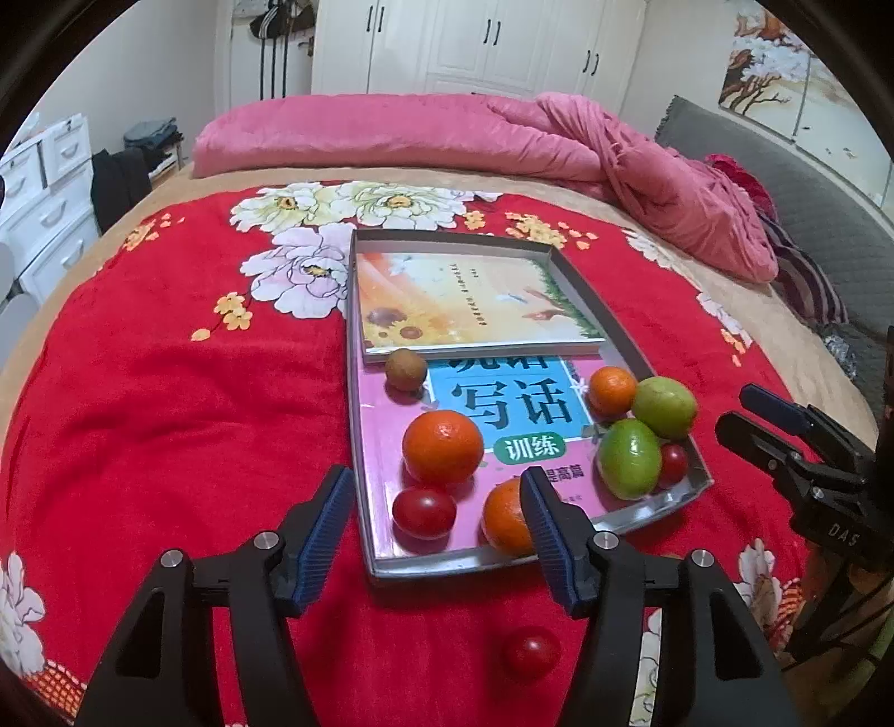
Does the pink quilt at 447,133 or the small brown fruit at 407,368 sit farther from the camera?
Looks like the pink quilt.
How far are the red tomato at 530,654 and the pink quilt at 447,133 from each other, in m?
Close to 0.760 m.
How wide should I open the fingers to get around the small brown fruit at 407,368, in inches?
Maybe 1.1 in.
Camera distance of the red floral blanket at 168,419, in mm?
The red floral blanket at 168,419 sits about 178 mm away.
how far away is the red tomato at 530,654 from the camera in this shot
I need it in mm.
About 121 mm from the camera.
